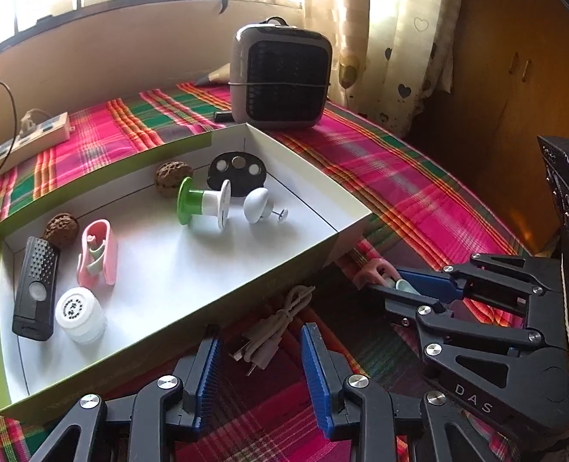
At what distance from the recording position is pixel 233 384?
0.371 feet

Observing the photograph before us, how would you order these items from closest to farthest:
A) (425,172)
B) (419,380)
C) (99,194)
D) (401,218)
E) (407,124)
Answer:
1. (419,380)
2. (99,194)
3. (401,218)
4. (425,172)
5. (407,124)

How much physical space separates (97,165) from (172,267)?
174 millimetres

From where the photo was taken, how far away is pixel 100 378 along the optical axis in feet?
0.266

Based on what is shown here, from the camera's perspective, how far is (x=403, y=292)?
136mm

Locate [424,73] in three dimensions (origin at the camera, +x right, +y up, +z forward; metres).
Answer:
(0.475, 0.542, 0.689)

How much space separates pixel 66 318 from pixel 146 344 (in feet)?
0.182

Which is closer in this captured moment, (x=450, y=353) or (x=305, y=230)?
(x=450, y=353)

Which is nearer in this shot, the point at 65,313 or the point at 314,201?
the point at 65,313

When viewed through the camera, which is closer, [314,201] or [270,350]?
[270,350]

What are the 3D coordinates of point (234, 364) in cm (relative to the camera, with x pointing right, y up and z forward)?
(-2.5, -6.7, 12.1)

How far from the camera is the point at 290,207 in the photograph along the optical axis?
20.8cm

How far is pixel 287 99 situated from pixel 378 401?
29.7 cm

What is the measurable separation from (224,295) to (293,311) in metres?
0.046

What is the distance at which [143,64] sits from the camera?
420 mm

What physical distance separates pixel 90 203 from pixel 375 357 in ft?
0.758

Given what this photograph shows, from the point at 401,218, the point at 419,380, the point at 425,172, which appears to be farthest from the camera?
the point at 425,172

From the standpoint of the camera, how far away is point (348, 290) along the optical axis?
0.165 metres

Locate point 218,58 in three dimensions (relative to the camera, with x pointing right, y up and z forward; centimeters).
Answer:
(-13.9, 40.9, 51.2)

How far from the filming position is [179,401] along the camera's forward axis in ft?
0.216

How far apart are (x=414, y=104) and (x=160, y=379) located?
1006 mm

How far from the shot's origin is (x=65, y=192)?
148mm

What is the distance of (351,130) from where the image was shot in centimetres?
36.4
